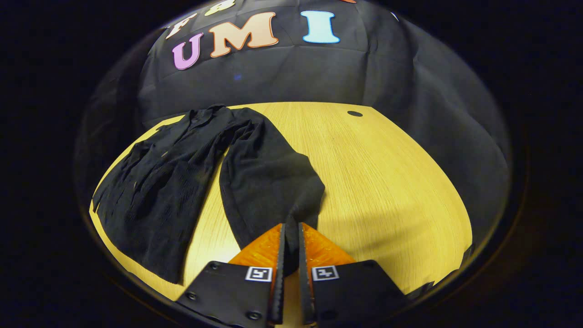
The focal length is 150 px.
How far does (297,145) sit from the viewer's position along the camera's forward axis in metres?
0.262

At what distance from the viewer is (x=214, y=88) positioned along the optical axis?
0.591 metres

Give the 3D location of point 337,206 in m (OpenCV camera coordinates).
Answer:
(0.056, 0.036, 0.162)

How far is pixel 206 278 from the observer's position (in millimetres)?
51

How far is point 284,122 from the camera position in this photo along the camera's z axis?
352 millimetres

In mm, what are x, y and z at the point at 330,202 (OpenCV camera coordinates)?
(48, 32, 167)

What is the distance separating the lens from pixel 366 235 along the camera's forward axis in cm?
13.3

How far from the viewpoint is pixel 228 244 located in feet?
0.437

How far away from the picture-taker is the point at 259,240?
0.107 metres

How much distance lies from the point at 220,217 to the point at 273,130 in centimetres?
21.8

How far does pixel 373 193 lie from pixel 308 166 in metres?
0.099

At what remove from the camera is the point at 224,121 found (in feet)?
1.154

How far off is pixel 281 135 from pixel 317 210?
0.183 meters

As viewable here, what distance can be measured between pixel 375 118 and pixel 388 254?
458 millimetres

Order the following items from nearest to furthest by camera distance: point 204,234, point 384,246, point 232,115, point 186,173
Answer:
1. point 384,246
2. point 204,234
3. point 186,173
4. point 232,115

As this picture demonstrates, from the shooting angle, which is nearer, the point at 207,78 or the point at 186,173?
the point at 186,173

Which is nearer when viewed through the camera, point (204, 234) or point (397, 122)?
point (204, 234)

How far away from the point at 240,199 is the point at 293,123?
260 mm

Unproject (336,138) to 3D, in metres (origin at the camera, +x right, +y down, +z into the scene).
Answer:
(0.096, -0.092, 0.282)

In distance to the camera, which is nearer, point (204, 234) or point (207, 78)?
point (204, 234)

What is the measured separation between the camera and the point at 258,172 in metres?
0.200

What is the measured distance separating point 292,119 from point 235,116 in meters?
0.164

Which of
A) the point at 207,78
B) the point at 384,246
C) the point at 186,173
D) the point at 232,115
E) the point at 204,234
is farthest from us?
the point at 207,78
